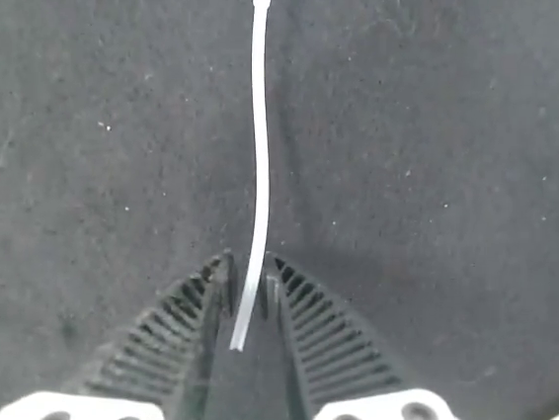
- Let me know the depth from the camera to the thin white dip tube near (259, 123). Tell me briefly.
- Somewhere near 13.6 centimeters.
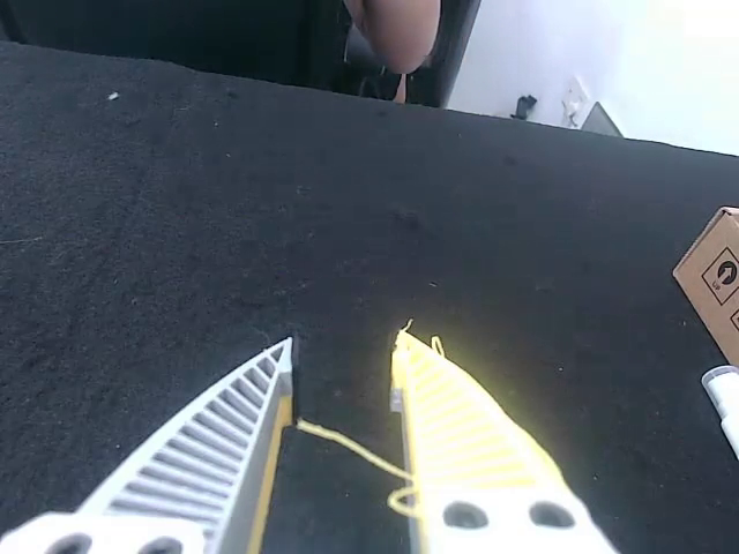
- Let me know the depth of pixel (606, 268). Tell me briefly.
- Somewhere near 32.0 centimeters.
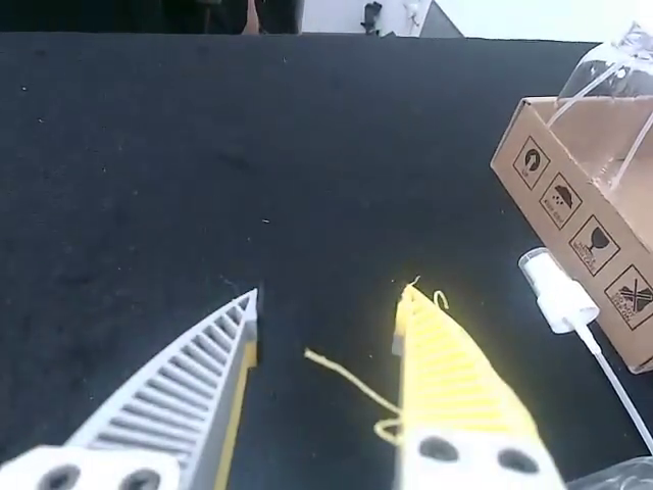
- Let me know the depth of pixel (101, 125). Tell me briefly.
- Somewhere near 31.3 centimeters.
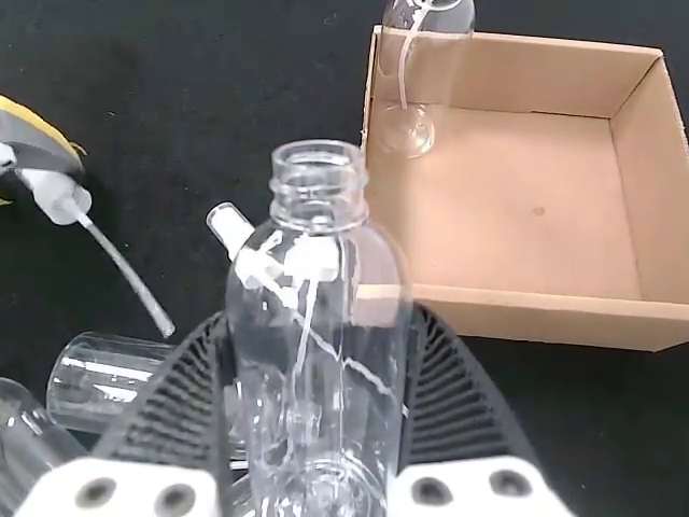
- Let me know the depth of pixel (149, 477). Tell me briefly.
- Somewhere near 7.8 centimeters.
